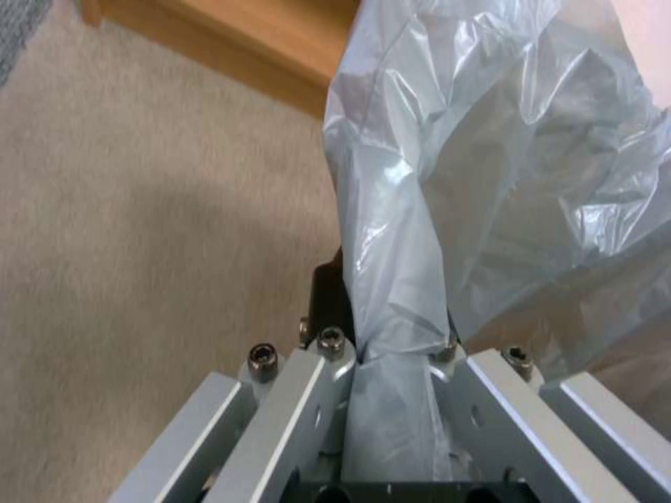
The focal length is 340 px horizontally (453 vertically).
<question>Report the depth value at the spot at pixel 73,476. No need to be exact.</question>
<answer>roughly 0.26 meters</answer>
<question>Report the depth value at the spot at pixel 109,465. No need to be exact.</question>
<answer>roughly 0.27 meters</answer>
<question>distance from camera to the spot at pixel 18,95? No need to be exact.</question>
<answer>roughly 0.33 meters</answer>
